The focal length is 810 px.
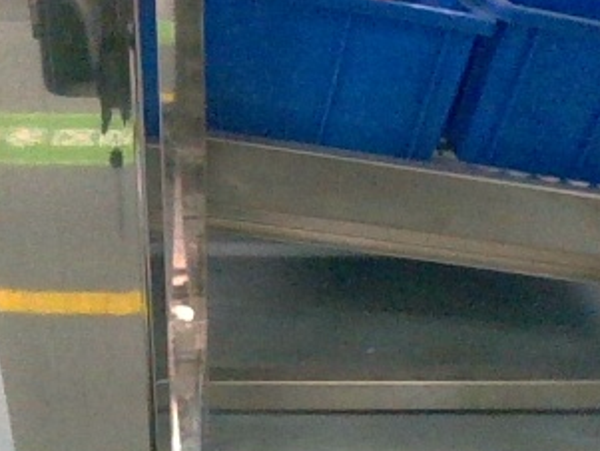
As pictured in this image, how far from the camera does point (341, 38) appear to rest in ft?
2.689

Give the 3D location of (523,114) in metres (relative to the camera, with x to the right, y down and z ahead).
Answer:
(0.233, -0.117, 0.888)

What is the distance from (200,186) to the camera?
713 mm

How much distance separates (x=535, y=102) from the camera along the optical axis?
2.897 feet

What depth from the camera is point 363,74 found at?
2.764ft

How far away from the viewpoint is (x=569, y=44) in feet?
2.800

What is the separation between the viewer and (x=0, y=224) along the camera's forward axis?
16.9cm

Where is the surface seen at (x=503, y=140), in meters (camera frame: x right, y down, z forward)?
(0.216, -0.091, 0.900)

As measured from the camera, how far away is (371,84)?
0.850 m

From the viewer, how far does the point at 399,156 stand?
89.7 cm

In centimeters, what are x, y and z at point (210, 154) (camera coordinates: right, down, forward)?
(-9.3, -7.1, 81.0)

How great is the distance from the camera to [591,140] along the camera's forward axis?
917 millimetres
